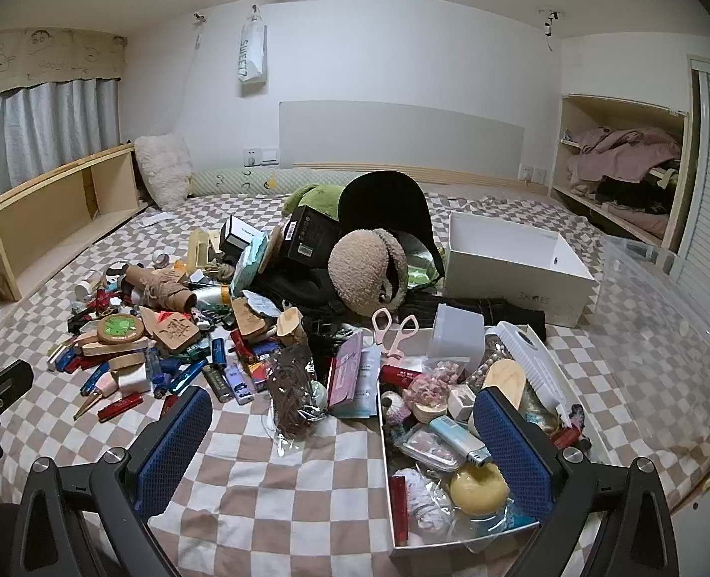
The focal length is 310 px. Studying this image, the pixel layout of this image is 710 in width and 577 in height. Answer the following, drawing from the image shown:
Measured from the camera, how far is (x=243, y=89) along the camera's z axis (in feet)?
3.63

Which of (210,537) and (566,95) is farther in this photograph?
(566,95)

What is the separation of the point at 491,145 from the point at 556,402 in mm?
1377

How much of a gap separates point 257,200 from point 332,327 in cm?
90.0

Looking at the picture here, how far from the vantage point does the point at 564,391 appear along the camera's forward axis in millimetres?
344

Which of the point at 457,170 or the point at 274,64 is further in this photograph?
the point at 457,170

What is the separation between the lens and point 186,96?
1085 millimetres

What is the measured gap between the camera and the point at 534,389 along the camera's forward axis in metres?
0.29

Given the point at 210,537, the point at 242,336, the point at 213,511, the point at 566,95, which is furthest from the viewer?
the point at 566,95

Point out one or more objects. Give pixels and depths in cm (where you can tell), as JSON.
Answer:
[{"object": "crinkly bag", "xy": [294, 397], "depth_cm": 36.4}, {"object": "yellow round sponge", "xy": [480, 489], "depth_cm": 21.9}, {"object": "plush toy", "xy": [367, 271], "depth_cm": 50.1}, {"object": "shallow white container", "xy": [386, 457], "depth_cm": 27.7}, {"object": "empty white shoebox", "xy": [517, 266], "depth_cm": 50.4}, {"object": "clear plastic bin", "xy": [667, 317]}]

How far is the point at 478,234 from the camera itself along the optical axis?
74.0cm

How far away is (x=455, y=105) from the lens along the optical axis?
1180mm

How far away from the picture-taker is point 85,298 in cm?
50.4

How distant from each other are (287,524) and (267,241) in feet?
1.55

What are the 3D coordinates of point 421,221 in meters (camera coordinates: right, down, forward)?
(0.123, -0.124, 0.551)

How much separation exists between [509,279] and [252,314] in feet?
1.52

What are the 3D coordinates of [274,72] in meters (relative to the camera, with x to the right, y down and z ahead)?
(-0.339, -0.949, 1.080)

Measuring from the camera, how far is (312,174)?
4.151ft
